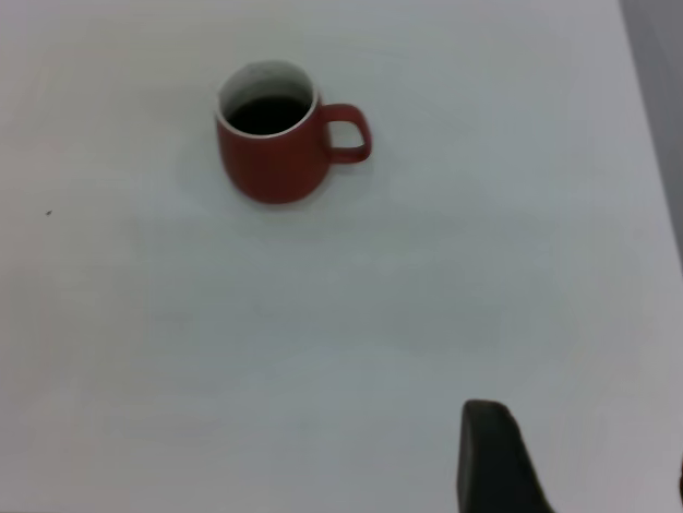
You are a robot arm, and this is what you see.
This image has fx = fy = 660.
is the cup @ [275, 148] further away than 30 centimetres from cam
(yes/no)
Yes.
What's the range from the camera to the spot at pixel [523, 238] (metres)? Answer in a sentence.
Relative to the camera, the spot at pixel [523, 238] sits at a depth of 0.547 metres.
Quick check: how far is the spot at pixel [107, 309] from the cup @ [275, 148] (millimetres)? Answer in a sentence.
The vector from the spot at pixel [107, 309] to the cup @ [275, 148] has a length of 181 millimetres.
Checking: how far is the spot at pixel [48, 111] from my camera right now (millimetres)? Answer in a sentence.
The distance from the camera to the spot at pixel [48, 111] is 611 millimetres.
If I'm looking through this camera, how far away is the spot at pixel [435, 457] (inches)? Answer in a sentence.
The estimated depth of the spot at pixel [435, 457] from the camera is 18.2 inches.
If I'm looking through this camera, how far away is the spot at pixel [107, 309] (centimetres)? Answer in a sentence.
The distance between the lens and the spot at pixel [107, 309] is 51.8 centimetres.
